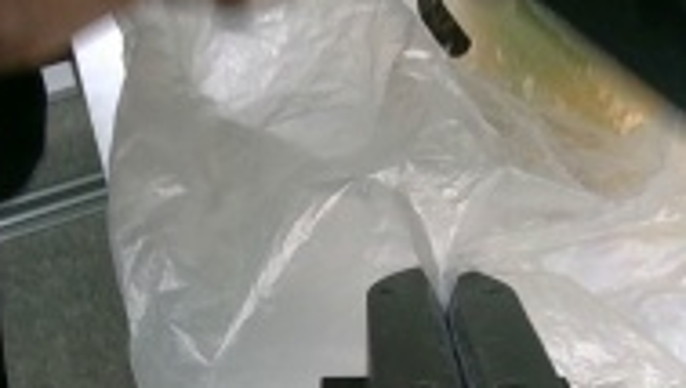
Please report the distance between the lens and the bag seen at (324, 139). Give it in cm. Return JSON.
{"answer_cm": 24.1}
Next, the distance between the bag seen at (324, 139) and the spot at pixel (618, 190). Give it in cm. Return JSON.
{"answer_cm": 8.9}
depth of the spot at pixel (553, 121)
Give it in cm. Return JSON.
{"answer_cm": 24.1}
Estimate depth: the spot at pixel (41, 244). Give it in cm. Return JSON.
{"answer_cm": 137.5}
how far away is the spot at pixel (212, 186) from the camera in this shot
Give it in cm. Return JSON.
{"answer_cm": 22.8}
